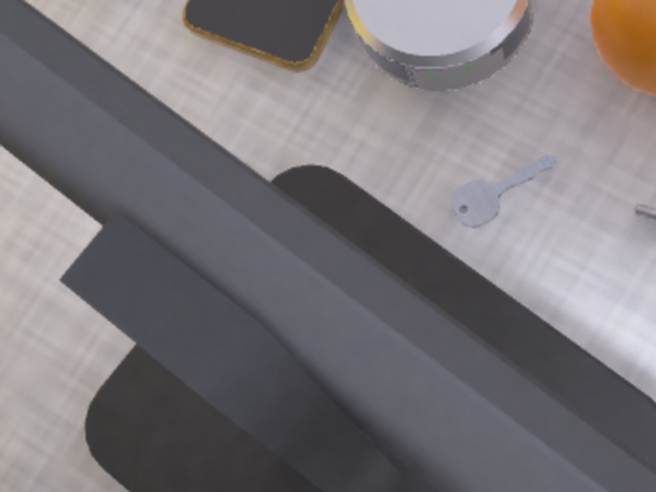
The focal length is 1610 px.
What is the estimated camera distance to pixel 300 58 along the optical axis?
75.1cm

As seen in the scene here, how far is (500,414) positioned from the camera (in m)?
0.237

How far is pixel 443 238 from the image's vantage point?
721 mm

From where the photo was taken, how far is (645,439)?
26.31 inches

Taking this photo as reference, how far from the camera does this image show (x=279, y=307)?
35.3 cm

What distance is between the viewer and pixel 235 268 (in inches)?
13.61
